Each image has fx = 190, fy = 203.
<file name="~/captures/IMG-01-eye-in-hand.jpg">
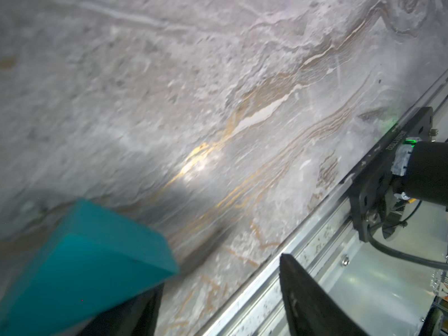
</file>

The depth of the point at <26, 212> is 6.8 cm.
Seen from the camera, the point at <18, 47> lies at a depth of 5.8 cm.
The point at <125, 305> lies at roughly 6.7 cm from the camera.
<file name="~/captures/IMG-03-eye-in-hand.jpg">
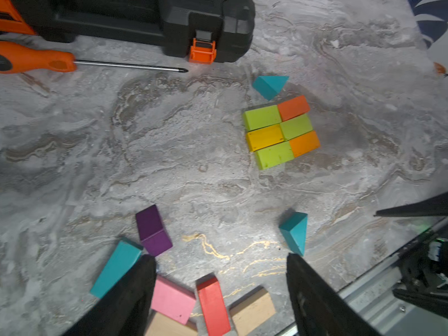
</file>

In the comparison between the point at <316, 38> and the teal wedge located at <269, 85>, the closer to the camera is the teal wedge located at <269, 85>.
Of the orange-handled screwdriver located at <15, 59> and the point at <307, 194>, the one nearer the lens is the orange-handled screwdriver located at <15, 59>.
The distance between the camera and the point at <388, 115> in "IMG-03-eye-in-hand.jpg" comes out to 39.6 cm.
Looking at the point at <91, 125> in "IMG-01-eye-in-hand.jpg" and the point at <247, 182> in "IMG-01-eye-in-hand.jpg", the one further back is the point at <247, 182> in "IMG-01-eye-in-hand.jpg".
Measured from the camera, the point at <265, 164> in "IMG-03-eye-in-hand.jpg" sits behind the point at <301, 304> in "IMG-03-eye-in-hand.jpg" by 20.3 cm.
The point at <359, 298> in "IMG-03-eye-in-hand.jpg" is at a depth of 32.6 cm.
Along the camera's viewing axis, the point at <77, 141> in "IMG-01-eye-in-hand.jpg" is 7.1 cm out.
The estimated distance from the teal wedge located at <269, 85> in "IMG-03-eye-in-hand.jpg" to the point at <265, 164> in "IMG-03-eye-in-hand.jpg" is 11.7 cm.
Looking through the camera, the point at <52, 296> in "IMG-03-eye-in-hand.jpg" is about 22.1 cm away.
